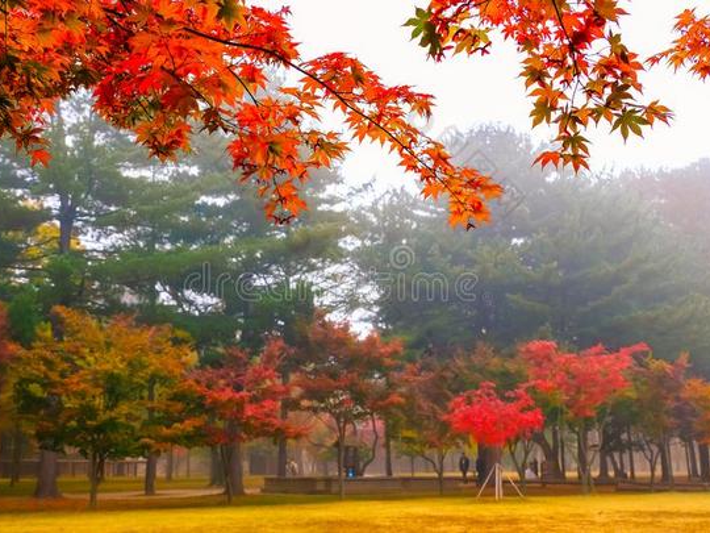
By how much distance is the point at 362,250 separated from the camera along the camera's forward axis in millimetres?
32828

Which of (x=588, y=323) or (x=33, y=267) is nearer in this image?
(x=33, y=267)

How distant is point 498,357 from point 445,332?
4118 millimetres

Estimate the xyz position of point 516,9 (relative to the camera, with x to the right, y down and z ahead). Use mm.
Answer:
(923, -1470, 4119)

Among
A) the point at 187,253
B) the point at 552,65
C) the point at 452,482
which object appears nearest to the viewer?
the point at 552,65

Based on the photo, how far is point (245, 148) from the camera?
13.8ft

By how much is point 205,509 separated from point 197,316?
9609 mm

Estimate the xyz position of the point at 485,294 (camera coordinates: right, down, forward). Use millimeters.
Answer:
(5923, 1251, 32514)

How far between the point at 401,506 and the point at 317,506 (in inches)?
88.7

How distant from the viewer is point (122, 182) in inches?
988

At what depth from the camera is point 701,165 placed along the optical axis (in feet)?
160

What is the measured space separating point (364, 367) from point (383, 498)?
13.5 ft

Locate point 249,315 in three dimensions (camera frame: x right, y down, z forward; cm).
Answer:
(-413, 190, 2779)

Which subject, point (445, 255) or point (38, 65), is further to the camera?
point (445, 255)

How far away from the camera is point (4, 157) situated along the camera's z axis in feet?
86.0

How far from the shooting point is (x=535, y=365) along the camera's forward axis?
2419 centimetres

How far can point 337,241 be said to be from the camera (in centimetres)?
2937

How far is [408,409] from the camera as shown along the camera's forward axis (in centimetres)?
2375

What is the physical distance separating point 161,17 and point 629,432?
1223 inches

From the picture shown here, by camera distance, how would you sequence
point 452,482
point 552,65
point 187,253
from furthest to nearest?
1. point 452,482
2. point 187,253
3. point 552,65

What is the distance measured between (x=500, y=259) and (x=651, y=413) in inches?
344

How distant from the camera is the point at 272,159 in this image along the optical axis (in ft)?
13.7

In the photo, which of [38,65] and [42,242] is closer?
[38,65]
